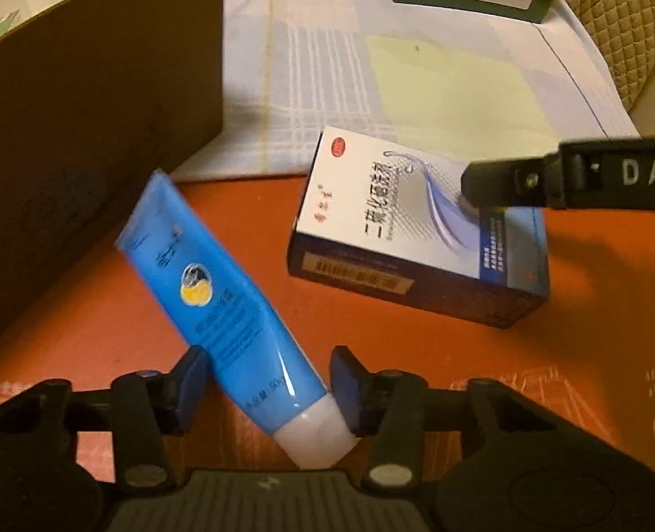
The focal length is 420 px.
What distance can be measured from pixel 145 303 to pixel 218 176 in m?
0.077

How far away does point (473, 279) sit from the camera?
0.552 feet

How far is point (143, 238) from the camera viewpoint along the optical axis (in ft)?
0.566

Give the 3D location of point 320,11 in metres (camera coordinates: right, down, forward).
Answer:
(0.000, -0.208, 0.301)

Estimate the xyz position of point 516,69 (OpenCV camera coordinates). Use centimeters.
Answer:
(17.3, -16.9, 31.7)

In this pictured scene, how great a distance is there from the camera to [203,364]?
0.437ft

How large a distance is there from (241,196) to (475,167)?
116 mm

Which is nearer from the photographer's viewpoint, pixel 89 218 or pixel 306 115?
pixel 89 218

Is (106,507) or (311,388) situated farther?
(311,388)

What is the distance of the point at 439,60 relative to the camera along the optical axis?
29.7cm

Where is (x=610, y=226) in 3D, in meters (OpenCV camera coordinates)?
(0.208, -0.026, 0.255)

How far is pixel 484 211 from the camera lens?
18.3 cm

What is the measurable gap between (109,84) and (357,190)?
109mm

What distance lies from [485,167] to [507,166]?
0.042 ft

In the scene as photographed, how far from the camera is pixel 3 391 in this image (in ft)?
0.460

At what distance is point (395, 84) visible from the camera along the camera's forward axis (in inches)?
10.65

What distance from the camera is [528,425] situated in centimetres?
7.9

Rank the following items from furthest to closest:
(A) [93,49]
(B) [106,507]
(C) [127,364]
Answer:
(C) [127,364] → (A) [93,49] → (B) [106,507]

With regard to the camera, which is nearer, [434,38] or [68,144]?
[68,144]

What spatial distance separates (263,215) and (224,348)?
84 millimetres

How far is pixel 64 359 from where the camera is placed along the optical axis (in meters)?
0.155

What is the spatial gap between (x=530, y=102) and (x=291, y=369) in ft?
0.956

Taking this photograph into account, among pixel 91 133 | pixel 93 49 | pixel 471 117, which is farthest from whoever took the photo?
pixel 471 117
